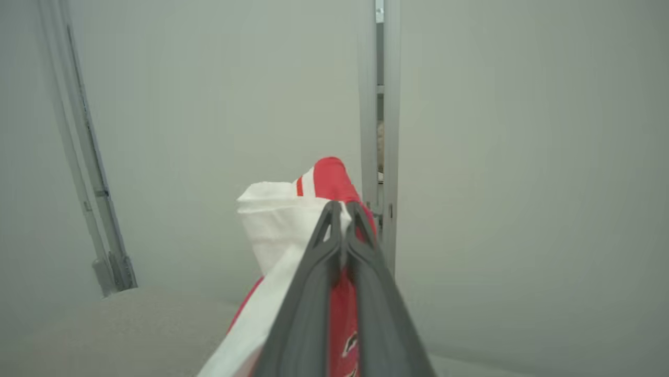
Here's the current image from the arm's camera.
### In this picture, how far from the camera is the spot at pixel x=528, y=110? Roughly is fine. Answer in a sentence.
Relative to the camera, the spot at pixel x=528, y=110 sits at a depth of 17 inches.

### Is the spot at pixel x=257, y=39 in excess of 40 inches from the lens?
no

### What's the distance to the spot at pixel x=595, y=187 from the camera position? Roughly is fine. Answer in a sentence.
The camera is separated from the spot at pixel x=595, y=187 by 16 inches.

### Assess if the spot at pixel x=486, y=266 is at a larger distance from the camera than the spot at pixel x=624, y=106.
yes

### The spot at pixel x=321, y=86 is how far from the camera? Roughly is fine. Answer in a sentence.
The camera depth at the spot at pixel x=321, y=86 is 20 inches.

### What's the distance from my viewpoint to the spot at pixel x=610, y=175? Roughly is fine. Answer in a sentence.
From the viewpoint of this photo, the spot at pixel x=610, y=175 is 16 inches away.

